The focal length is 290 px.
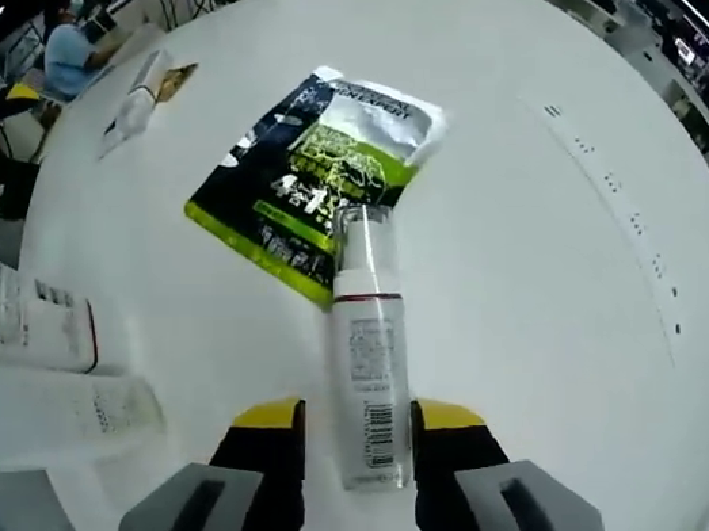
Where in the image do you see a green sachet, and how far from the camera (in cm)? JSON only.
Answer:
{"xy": [311, 172], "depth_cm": 16.3}

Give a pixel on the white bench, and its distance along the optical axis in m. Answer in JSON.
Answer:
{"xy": [582, 220], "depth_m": 0.152}

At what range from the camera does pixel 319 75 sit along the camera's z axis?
0.200 meters

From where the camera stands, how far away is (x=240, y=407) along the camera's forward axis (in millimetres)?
124

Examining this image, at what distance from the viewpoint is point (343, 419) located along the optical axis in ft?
0.337

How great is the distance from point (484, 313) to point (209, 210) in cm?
16.9

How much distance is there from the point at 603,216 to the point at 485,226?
114 mm

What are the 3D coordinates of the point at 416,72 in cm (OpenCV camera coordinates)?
(5.2, -16.5, 20.0)

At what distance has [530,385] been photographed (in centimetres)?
12.2

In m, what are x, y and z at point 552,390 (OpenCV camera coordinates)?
(0.109, 0.068, 0.119)

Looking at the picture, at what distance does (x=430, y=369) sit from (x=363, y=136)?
14.3 centimetres

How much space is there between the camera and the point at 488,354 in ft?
0.422

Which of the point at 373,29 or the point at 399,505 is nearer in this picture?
the point at 399,505

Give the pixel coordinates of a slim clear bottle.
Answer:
[366, 355]

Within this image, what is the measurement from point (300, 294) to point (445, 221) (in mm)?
87

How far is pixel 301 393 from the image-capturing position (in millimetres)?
126

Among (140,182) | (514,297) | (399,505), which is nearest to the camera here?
(399,505)

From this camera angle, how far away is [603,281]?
13.8 cm

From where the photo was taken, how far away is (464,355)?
129 mm

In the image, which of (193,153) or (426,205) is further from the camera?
(193,153)
